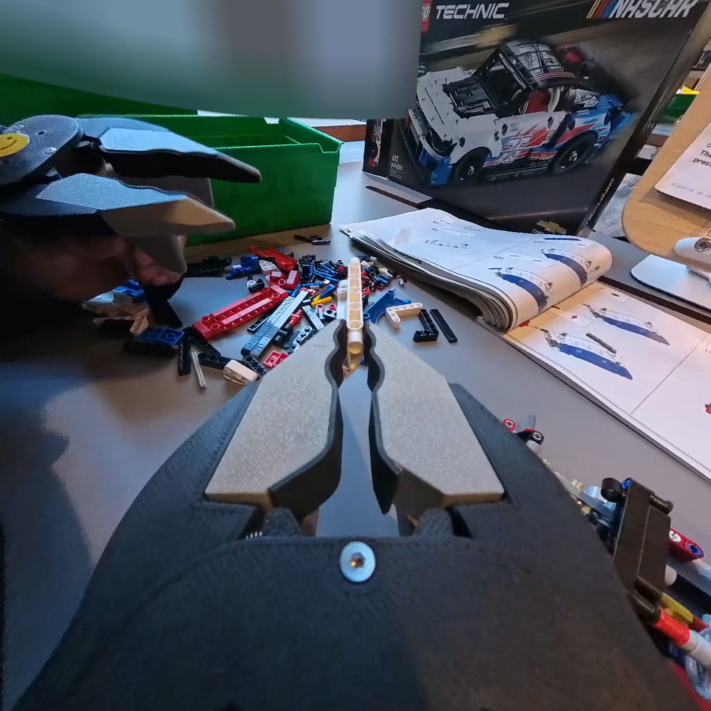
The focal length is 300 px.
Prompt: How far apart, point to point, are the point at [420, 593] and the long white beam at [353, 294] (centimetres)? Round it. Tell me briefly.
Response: They're about 13 centimeters apart.

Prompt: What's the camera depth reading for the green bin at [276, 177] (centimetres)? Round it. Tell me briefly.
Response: 36 centimeters or so.

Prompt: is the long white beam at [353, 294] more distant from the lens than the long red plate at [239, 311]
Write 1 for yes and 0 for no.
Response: 0

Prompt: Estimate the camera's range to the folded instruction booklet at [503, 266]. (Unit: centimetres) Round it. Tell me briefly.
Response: Around 31 centimeters.

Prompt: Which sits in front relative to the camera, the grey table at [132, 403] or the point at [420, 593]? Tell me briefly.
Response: It's the point at [420, 593].

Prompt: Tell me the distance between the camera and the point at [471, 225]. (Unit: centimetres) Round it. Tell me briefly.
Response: Around 46 centimeters.

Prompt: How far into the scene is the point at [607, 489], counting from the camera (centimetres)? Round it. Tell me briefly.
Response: Around 14 centimeters.

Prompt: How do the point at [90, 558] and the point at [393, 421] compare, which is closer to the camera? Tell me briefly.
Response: The point at [393, 421] is in front.

